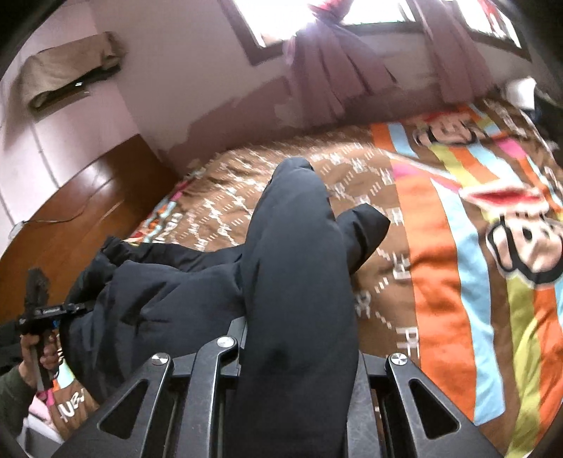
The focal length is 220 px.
**Question:** Distance of the surface at <301, 385> from the lens?
**Answer:** 6.0 cm

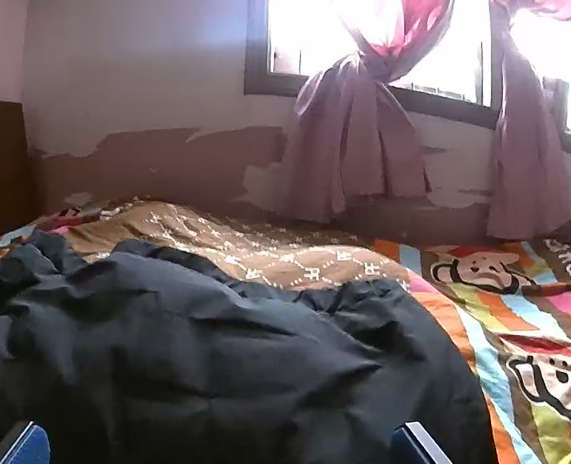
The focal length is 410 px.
**Question:** Distance of the surface at <272, 290> from the lens?
**Answer:** 43.0 cm

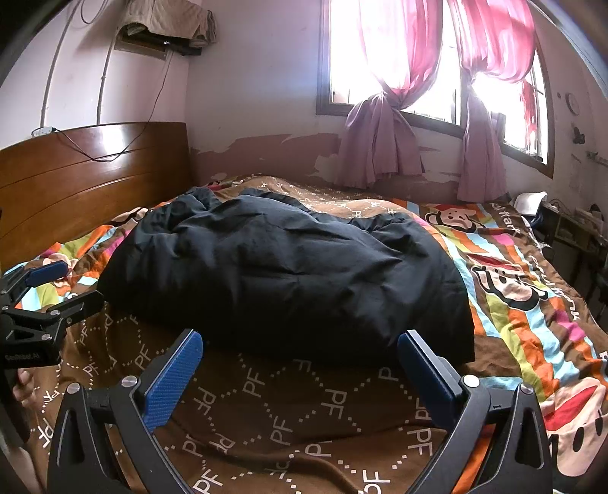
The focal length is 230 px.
**Question:** Distance of the surface at <142, 211> from the lens?
**Answer:** 72.3 cm

